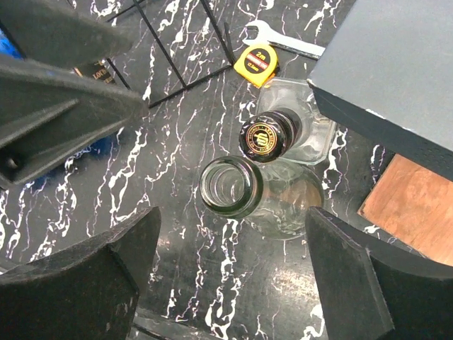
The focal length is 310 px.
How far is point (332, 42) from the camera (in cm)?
13.8
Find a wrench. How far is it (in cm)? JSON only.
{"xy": [267, 37], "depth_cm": 46.2}
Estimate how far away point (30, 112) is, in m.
0.148
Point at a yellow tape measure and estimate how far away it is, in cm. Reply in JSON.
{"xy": [255, 66], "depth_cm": 44.8}
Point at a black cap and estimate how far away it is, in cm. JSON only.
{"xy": [270, 130], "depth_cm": 17.3}
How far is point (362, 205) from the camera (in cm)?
39.5
